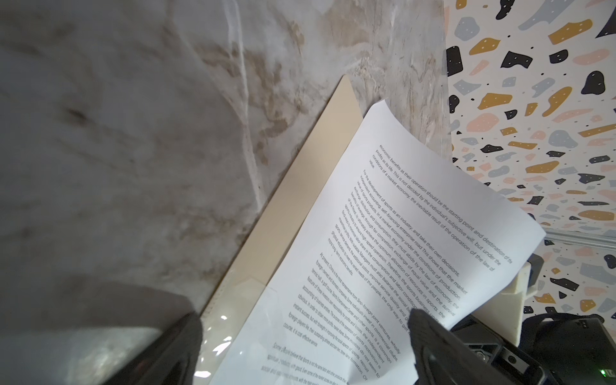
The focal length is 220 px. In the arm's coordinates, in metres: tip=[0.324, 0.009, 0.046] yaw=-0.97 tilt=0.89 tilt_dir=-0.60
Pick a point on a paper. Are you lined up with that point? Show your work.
Paper: at (326, 330)
Spot straight below the gripper: (250, 294)
Gap right in the picture ≈ 0.070 m
Gap up in the picture ≈ -0.062 m
Picture right, in the arm's axes = (cos(yaw), sin(yaw)) = (cos(-0.97), sin(-0.97)) = (0.565, -0.825)
Picture up, in the arm's axes = (-sin(yaw), cos(yaw)) = (0.825, 0.565)
Move = gap right × picture right + gap up × picture up = 0.070 × (0.565, -0.825) + (-0.062) × (0.825, 0.565) = (-0.012, -0.093) m
Target = tip + move = (0.324, 0.009) + (-0.012, -0.093) = (0.312, -0.084) m
Length of the move = √((-0.012)² + (-0.093)²) = 0.094 m
Lined up (within 0.02 m)? 0.094 ≥ 0.02, so no
